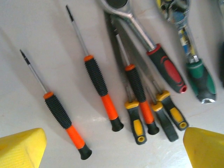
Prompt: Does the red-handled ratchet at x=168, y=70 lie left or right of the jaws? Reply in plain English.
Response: Right.

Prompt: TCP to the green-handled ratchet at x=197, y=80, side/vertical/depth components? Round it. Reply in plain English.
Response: It's 10 cm right, 1 cm up and 7 cm forward.

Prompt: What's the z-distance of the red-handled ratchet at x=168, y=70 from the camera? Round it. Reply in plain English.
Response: 15 cm.

